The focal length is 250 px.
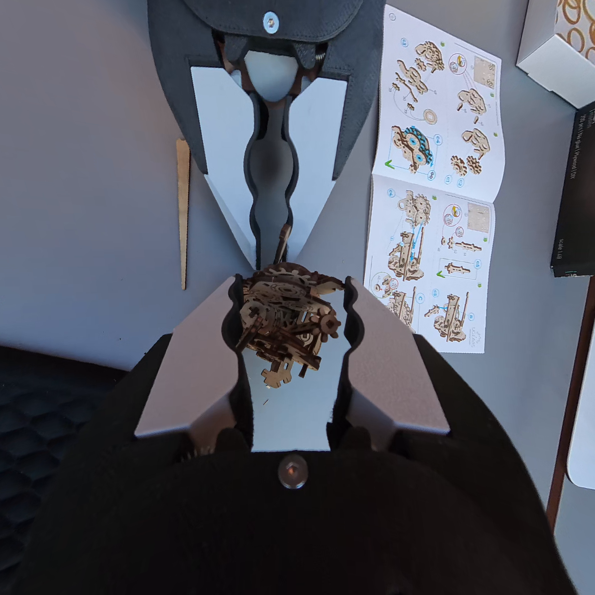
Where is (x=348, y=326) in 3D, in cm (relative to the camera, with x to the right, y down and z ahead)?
(2.2, 1.2, 10.8)

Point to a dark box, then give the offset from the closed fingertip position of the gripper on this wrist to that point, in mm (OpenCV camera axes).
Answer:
(576,193), offset (305, -100, 118)

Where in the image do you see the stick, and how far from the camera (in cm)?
(182, 212), 17.3 cm

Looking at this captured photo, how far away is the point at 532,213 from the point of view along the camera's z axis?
0.891ft

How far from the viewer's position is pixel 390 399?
0.07 metres

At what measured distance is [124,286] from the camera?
166mm

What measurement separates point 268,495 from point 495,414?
0.31 meters

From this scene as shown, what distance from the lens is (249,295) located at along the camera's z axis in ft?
0.48

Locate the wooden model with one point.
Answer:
[286, 319]

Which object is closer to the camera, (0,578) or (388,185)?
(0,578)

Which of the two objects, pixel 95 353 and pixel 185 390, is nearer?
pixel 185 390

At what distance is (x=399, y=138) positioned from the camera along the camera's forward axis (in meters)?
0.22

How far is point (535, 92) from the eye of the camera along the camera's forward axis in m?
0.27

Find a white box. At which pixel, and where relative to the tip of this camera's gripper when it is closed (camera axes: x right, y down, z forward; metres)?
[553, 48], offset (0.249, -0.227, 0.088)

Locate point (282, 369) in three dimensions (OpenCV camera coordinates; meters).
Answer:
(-0.009, 0.043, 0.149)

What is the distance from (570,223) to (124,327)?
1.427 ft

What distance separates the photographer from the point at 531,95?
271 mm

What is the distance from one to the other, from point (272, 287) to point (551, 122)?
0.38m

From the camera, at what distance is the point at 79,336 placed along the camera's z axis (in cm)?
15.8

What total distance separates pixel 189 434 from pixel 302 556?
0.04 metres

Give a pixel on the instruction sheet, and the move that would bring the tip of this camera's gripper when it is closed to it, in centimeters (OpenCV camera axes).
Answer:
(434, 193), offset (13.1, -8.5, 8.2)
